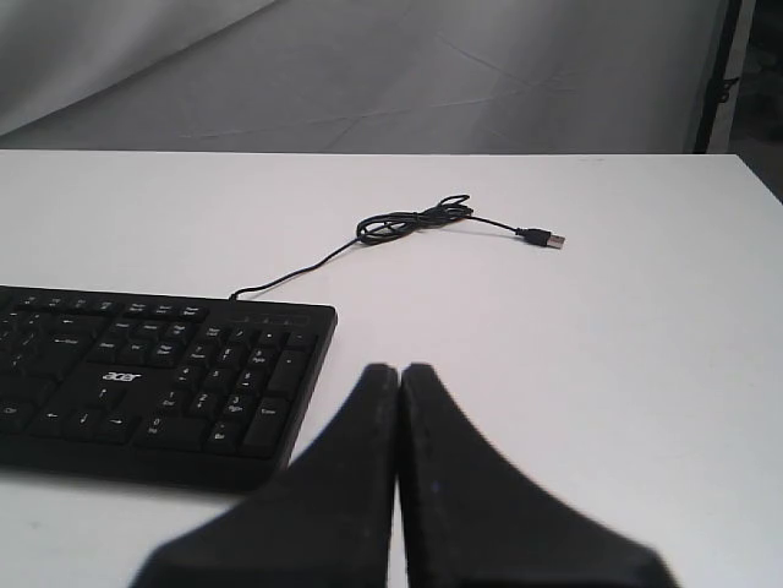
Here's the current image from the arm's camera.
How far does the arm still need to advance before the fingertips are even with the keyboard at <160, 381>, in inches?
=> 8.4in.
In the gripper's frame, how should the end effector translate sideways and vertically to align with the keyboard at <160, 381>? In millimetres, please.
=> Left 134mm, down 113mm.
